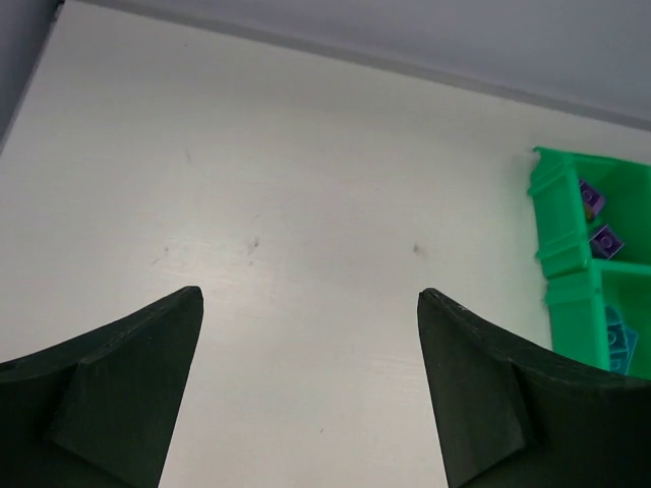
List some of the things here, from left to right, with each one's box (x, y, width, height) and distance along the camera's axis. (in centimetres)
1. green plastic bin: [529, 147, 122, 132], 44.7 cm
2. green plastic bin: [545, 259, 106, 120], 43.2 cm
3. small purple box: [580, 179, 25, 42], 51.6 cm
4. small purple box: [590, 225, 35, 34], 48.2 cm
5. dark blue object: [611, 325, 28, 50], 46.4 cm

